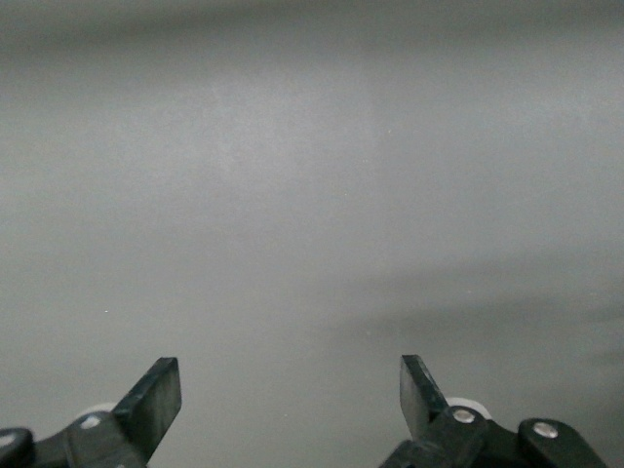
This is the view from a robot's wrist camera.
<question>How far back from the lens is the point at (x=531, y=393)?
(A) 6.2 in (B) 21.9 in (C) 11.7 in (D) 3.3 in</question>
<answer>(B) 21.9 in</answer>
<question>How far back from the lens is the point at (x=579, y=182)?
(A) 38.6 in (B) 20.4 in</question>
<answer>(B) 20.4 in</answer>
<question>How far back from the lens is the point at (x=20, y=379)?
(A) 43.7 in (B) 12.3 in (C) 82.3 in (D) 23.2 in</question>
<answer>(D) 23.2 in</answer>
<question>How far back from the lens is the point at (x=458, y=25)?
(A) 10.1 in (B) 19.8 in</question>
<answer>(B) 19.8 in</answer>
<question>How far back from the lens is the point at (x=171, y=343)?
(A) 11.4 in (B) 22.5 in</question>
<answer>(B) 22.5 in</answer>
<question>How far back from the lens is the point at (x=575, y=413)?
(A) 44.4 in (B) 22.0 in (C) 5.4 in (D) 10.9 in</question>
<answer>(B) 22.0 in</answer>
